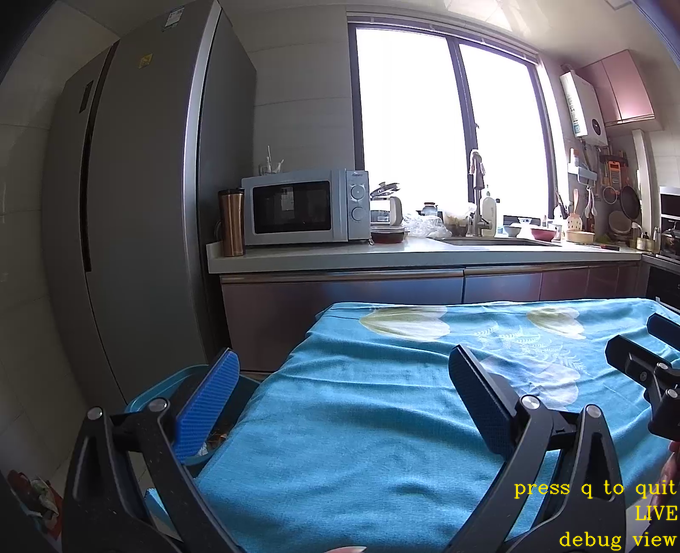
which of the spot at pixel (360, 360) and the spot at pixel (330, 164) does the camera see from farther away The spot at pixel (330, 164).
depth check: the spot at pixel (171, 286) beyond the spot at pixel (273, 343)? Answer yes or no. No.
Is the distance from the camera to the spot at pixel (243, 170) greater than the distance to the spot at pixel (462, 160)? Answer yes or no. No.
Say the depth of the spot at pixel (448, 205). 1.190 m.
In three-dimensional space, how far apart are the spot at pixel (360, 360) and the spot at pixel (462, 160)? 1.407 m.
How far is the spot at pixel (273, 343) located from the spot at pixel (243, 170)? 0.748 m.
